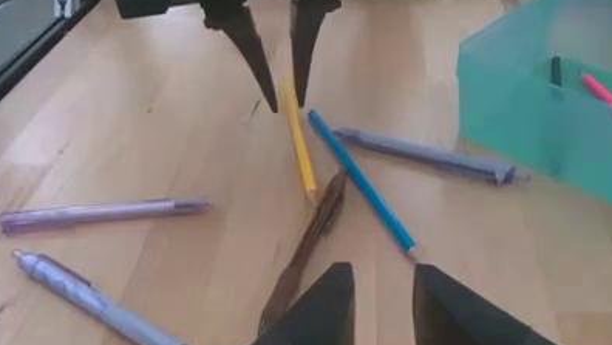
Suppose the pale blue-grey pen at (x=62, y=280) stays put and the gripper edges left from the camera's view. Does the gap between them shrink? -> yes
In pixel coordinates where y counts downward from the top row, which of the pale blue-grey pen at (x=62, y=280) or the grey-lavender pen at (x=45, y=218) has the smaller y value? -> the grey-lavender pen
With the least rotation, the arm should get the pale blue-grey pen at (x=62, y=280) off the edge of the image. Should the camera yaw left or right? -> right
If a loop walks image rows from top to bottom, which of the pale blue-grey pen at (x=62, y=280) or the grey-lavender pen at (x=45, y=218) does it hit first? -> the grey-lavender pen
